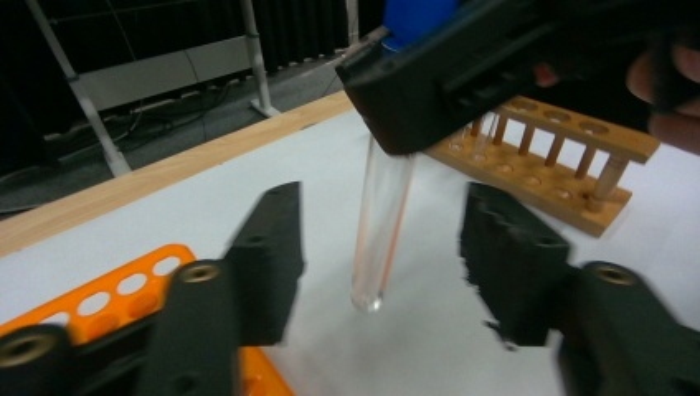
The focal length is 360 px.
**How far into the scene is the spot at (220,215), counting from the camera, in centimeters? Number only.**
35.1

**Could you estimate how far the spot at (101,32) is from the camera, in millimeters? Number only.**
1546

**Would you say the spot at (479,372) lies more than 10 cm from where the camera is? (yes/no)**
Yes

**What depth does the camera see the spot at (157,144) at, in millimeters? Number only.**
1705

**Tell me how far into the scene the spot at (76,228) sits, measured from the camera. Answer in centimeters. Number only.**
34.2

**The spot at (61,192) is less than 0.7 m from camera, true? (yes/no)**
No

